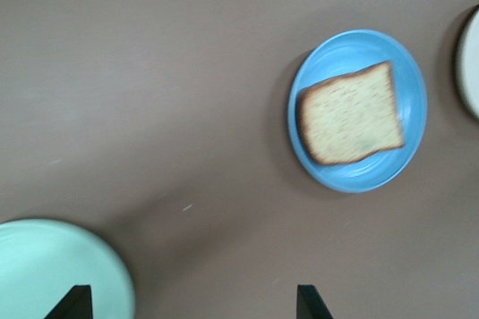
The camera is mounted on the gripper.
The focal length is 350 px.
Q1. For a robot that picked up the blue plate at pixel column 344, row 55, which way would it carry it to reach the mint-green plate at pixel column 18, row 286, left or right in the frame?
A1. left

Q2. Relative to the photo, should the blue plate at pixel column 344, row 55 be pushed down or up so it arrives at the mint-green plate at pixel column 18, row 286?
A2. down

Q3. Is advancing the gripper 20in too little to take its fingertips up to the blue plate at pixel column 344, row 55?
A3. No

